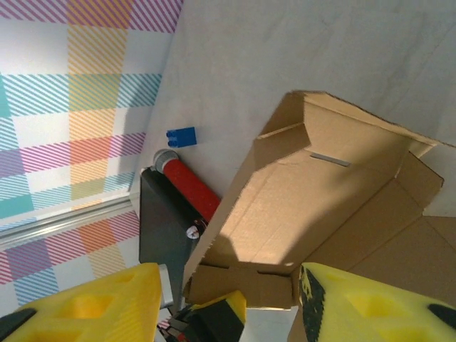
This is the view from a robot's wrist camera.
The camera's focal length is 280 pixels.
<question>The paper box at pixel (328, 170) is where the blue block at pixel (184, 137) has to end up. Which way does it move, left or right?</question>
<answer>Right.</answer>
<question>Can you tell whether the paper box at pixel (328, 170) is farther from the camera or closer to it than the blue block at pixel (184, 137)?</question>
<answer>Closer.</answer>
